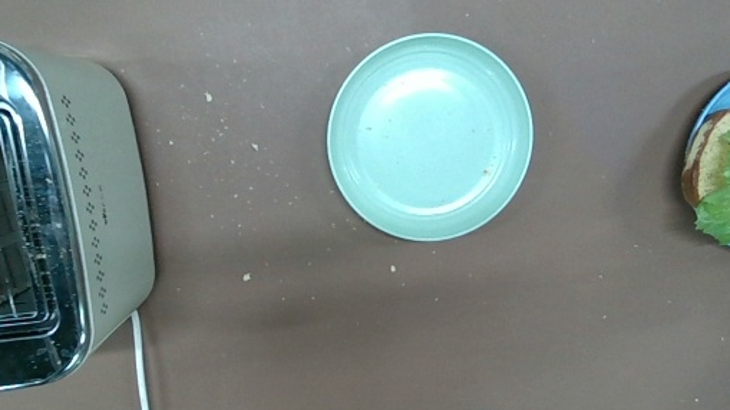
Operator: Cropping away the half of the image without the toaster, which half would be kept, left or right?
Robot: left
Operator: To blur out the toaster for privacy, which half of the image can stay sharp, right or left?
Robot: right
